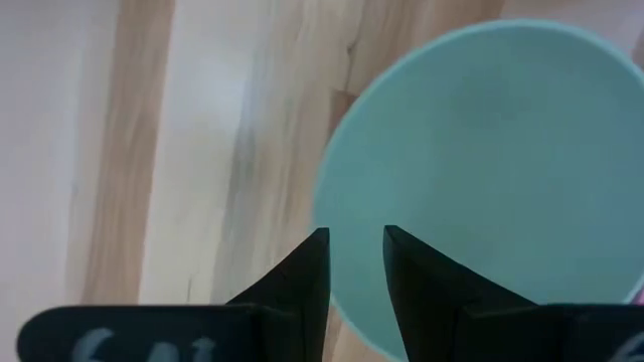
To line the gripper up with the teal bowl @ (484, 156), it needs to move 77 mm to the right.
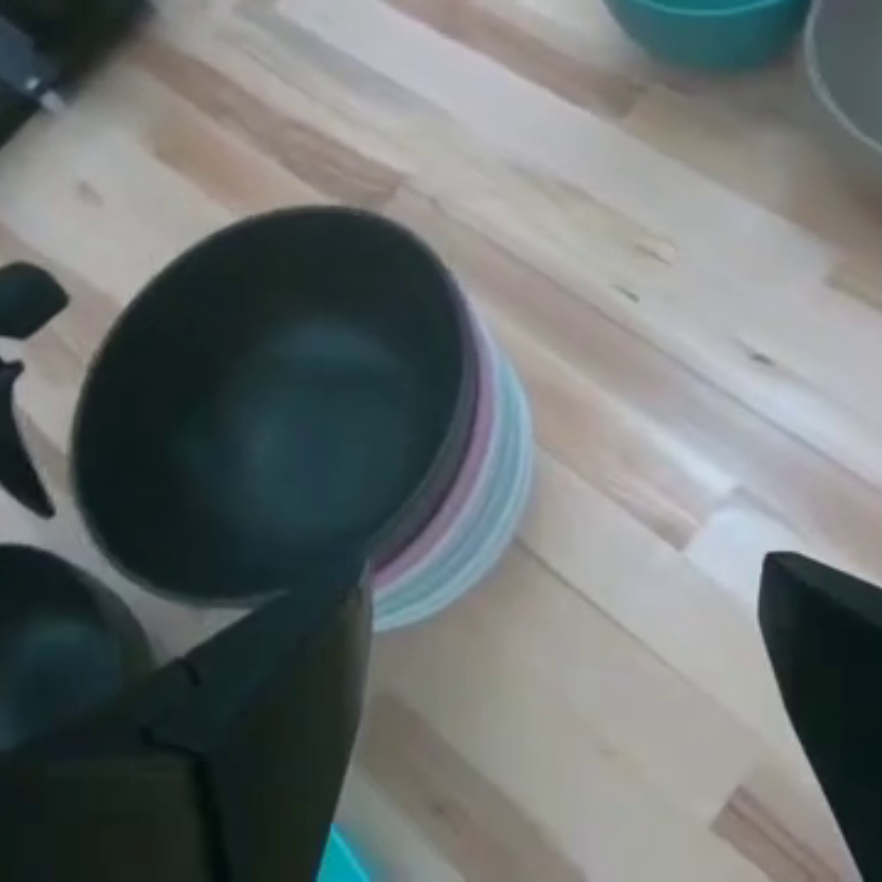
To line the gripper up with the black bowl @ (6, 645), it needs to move 269 mm to the left.
